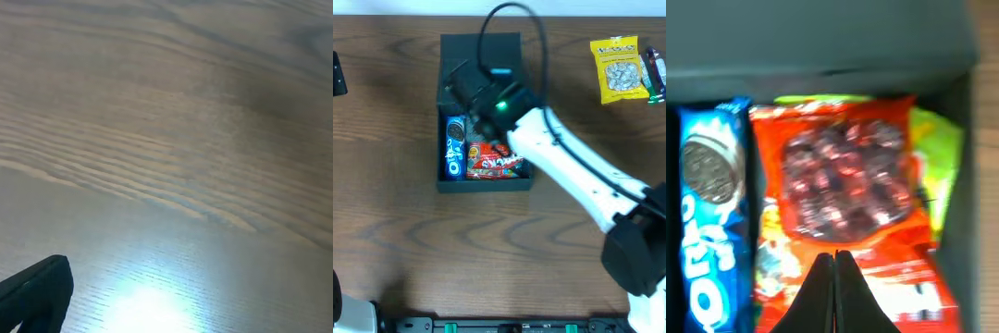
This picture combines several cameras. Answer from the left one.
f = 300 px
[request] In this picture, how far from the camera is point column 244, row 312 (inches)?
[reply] 13 inches
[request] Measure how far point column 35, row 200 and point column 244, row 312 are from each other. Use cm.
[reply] 28 centimeters
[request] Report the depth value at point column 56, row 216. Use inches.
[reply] 15 inches
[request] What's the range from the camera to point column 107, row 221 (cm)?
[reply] 37 centimeters
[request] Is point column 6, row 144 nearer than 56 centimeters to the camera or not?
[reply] yes
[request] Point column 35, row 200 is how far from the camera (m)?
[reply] 0.39 meters
